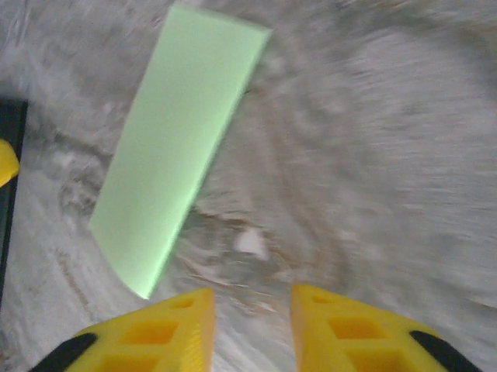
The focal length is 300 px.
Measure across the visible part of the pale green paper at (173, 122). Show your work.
Physical size ~ 21.0 cm
Edges: (110, 263), (222, 15)
Size in pixels = sqrt((222 - 110)**2 + (263 - 15)**2) = 272 px
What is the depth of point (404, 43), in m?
0.140
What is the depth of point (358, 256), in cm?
14.9
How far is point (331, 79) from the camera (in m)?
0.158
